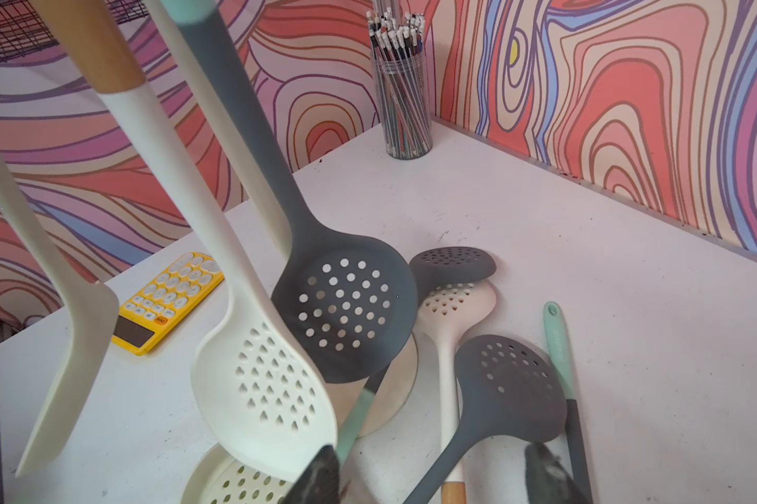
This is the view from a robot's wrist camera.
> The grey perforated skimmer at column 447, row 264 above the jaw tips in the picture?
yes
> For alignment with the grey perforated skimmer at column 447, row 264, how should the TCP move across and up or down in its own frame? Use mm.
17 millimeters to the right, then 80 millimeters down
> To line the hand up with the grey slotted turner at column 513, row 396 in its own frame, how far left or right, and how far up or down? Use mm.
66 millimeters to the right, then 126 millimeters down
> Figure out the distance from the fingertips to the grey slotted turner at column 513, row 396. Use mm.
around 203 millimeters
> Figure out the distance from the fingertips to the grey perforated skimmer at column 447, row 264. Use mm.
around 288 millimeters
